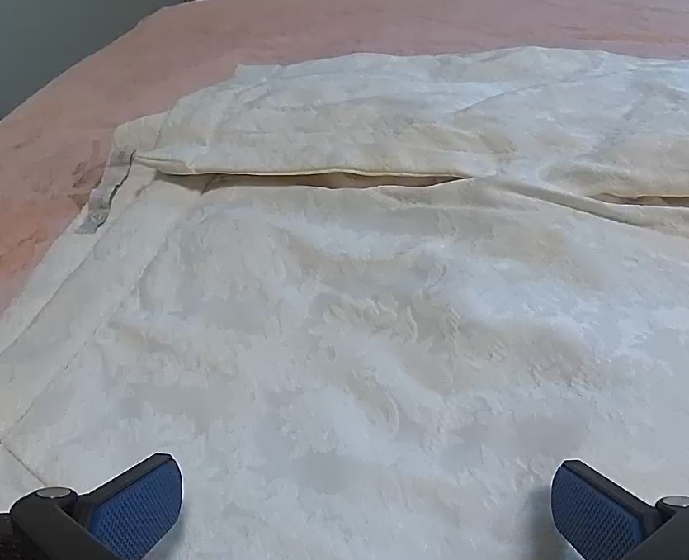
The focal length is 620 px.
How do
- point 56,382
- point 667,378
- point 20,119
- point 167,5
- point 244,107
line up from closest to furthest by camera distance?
point 667,378 < point 56,382 < point 244,107 < point 20,119 < point 167,5

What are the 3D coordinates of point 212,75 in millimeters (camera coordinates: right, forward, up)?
(-108, 480, 167)

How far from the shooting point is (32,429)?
0.641 ft

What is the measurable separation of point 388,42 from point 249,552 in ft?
1.466

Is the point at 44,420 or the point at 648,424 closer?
the point at 648,424

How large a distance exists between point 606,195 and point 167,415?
203 mm

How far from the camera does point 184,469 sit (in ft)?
0.595

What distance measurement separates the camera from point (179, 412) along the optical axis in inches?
7.88

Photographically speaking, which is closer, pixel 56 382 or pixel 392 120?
pixel 56 382

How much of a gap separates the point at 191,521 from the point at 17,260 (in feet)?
0.647

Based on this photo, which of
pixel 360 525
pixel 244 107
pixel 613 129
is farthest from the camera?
pixel 244 107

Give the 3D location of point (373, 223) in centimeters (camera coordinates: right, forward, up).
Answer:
(1.2, 26.1, 2.4)

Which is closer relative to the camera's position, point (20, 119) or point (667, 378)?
point (667, 378)

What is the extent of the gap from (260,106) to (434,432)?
207mm

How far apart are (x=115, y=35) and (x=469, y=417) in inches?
49.90

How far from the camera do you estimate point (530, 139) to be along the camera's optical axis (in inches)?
10.83

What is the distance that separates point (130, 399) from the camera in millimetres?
207

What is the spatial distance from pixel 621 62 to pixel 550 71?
0.158ft

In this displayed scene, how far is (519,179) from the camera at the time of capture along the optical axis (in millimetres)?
252

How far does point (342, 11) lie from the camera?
58.2cm

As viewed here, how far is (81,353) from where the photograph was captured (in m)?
0.227

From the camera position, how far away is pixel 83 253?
28.0 cm

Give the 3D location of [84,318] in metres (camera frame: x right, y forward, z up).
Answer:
(-0.109, 0.243, -0.015)
